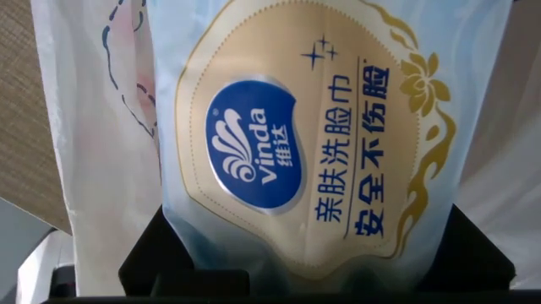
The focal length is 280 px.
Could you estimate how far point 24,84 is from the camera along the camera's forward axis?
157 mm

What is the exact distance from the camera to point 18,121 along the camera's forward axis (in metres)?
0.16

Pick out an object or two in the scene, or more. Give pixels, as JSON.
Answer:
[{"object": "pack", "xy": [295, 127]}]

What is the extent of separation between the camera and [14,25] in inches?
5.96

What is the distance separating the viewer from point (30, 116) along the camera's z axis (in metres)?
0.16
